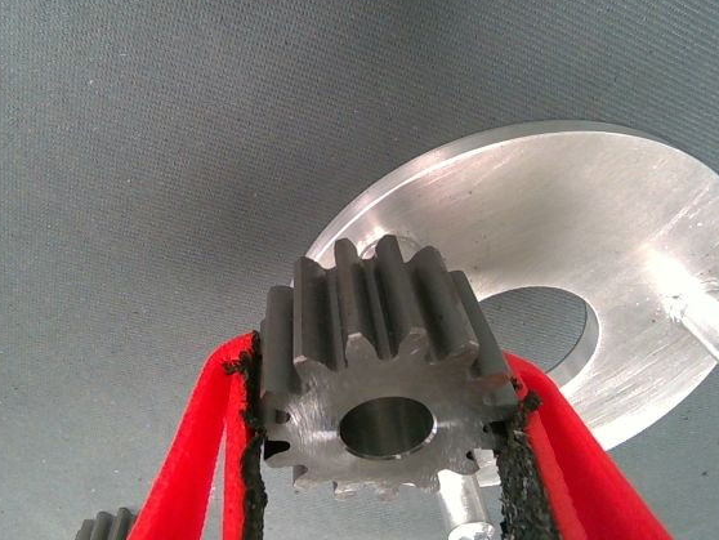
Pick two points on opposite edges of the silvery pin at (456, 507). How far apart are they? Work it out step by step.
Actual span ≈ 1.3 cm
Edge pixels: (442, 511), (483, 502)
Apparent span = √((483 - 442)² + (511 - 502)²) = 42 px
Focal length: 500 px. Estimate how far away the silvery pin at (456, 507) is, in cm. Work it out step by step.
Depth = focal length · actual span / apparent span = 500 · 1.3 / 42 = 15.5 cm
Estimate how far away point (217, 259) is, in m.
0.127
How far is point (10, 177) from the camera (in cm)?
11.1
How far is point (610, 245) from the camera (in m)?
0.127
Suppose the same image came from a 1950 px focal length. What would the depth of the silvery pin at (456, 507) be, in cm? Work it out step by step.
Depth = focal length · actual span / apparent span = 1950 · 1.3 / 42 = 60.4 cm
